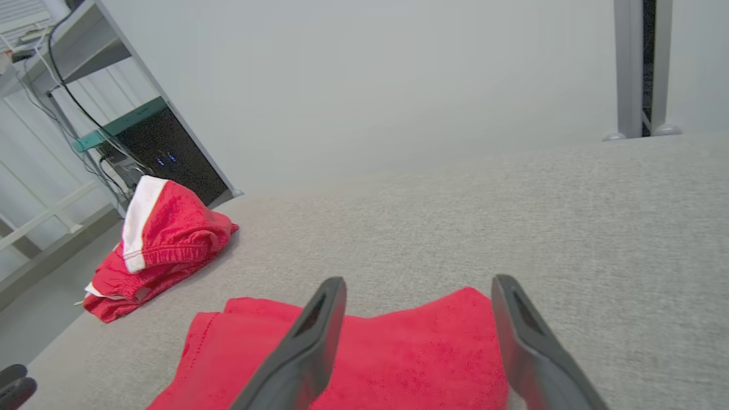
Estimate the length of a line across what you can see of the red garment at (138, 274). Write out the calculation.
Physical size ≈ 16.2 cm
Edges: (105, 322), (195, 195)
Size in pixels = √((195 - 105)² + (322 - 195)²) = 156 px
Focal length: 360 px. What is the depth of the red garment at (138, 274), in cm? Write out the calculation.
Distance from the camera = focal length × physical size / size in pixels = 360 × 16.2 / 156 = 37.4 cm
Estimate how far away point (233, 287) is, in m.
0.331
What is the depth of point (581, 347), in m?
0.165
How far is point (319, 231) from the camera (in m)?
0.356
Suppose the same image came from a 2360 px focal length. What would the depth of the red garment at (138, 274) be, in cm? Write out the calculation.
Distance from the camera = focal length × physical size / size in pixels = 2360 × 16.2 / 156 = 245.1 cm
